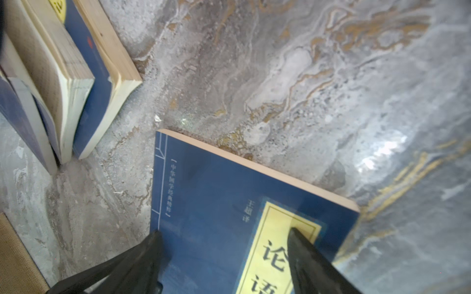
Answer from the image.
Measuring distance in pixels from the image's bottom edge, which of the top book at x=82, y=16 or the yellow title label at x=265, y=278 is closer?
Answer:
the yellow title label
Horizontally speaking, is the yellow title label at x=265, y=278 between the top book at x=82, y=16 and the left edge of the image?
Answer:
no
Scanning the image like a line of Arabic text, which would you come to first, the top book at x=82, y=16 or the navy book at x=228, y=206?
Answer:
the navy book
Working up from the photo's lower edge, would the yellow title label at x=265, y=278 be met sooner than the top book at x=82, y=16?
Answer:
yes
